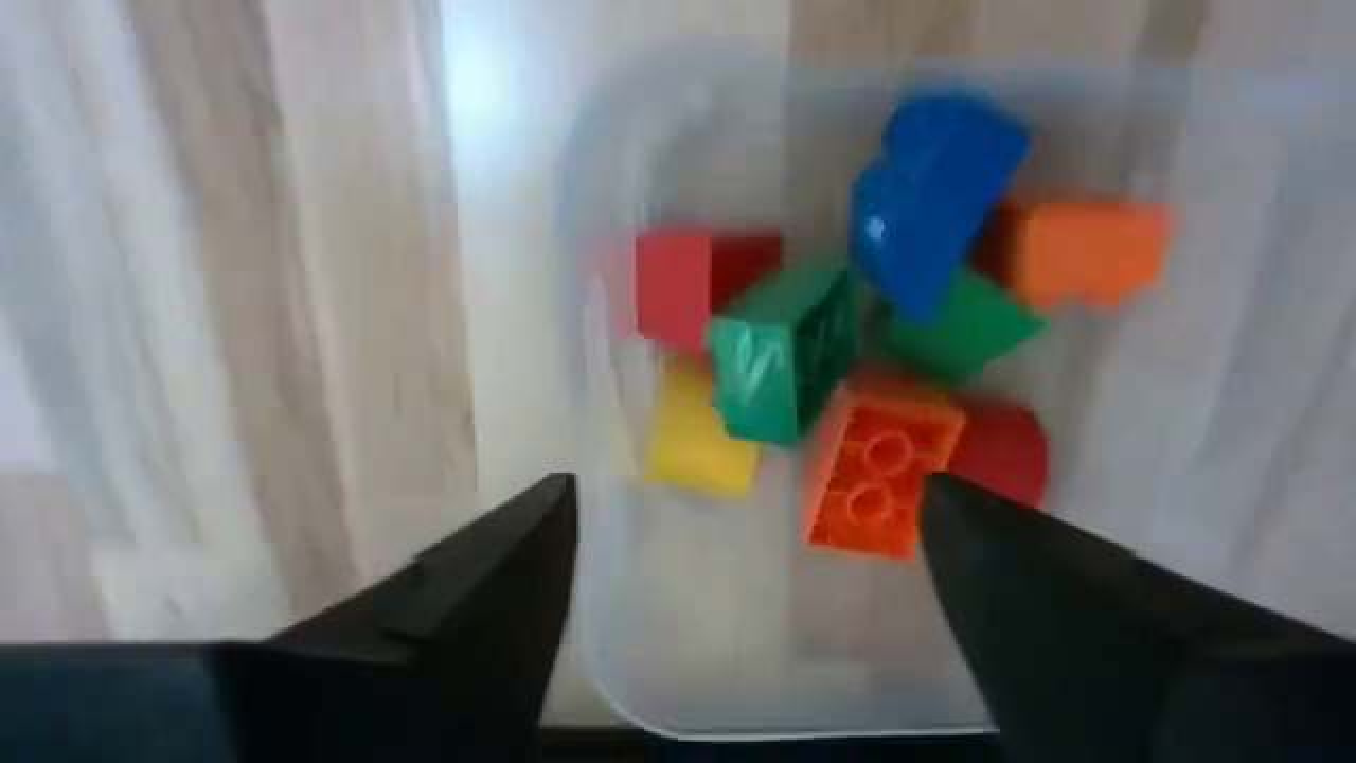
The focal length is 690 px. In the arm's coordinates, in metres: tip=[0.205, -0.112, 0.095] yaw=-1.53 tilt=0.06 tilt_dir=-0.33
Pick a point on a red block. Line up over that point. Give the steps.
Red block: pixel (1001, 458)
Spot straight below the gripper: (723, 406)
Error right in the image ~ 0.079 m
Error up in the image ~ -0.022 m
Image right, in the arm's axes = (cos(yaw), sin(yaw)) = (cos(-1.53), sin(-1.53)) = (0.041, -0.999)
Image up, in the arm's axes = (-sin(yaw), cos(yaw)) = (0.999, 0.041)
Move = error right * image right + error up * image up = 0.079 * (0.041, -0.999) + (-0.022) * (0.999, 0.041) = (-0.019, -0.080) m
Target = tip + move = (0.205, -0.112) + (-0.019, -0.080) = (0.186, -0.192) m
Distance to move = sqrt((-0.019)**2 + (-0.080)**2) = 0.082 m
Lined up to begin with (within 0.02 m)? 0.082 >= 0.02, so no
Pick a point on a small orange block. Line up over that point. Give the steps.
Small orange block: pixel (893, 424)
Spot straight below the gripper: (723, 406)
Error right in the image ~ 0.047 m
Error up in the image ~ -0.011 m
Image right, in the arm's axes = (cos(yaw), sin(yaw)) = (cos(-1.53), sin(-1.53)) = (0.041, -0.999)
Image up, in the arm's axes = (-sin(yaw), cos(yaw)) = (0.999, 0.041)
Move = error right * image right + error up * image up = 0.047 * (0.041, -0.999) + (-0.011) * (0.999, 0.041) = (-0.009, -0.047) m
Target = tip + move = (0.205, -0.112) + (-0.009, -0.047) = (0.196, -0.159) m
Distance to move = sqrt((-0.009)**2 + (-0.047)**2) = 0.048 m
Lined up to begin with (within 0.02 m)? 0.048 >= 0.02, so no
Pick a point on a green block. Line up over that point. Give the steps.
Green block: pixel (784, 331)
Spot straight below the gripper: (723, 406)
Error right in the image ~ 0.013 m
Error up in the image ~ 0.019 m
Image right, in the arm's axes = (cos(yaw), sin(yaw)) = (cos(-1.53), sin(-1.53)) = (0.041, -0.999)
Image up, in the arm's axes = (-sin(yaw), cos(yaw)) = (0.999, 0.041)
Move = error right * image right + error up * image up = 0.013 * (0.041, -0.999) + 0.019 * (0.999, 0.041) = (0.020, -0.012) m
Target = tip + move = (0.205, -0.112) + (0.020, -0.012) = (0.225, -0.124) m
Distance to move = sqrt(0.020**2 + (-0.012)**2) = 0.023 m
Lined up to begin with (within 0.02 m)? 0.023 >= 0.02, so no
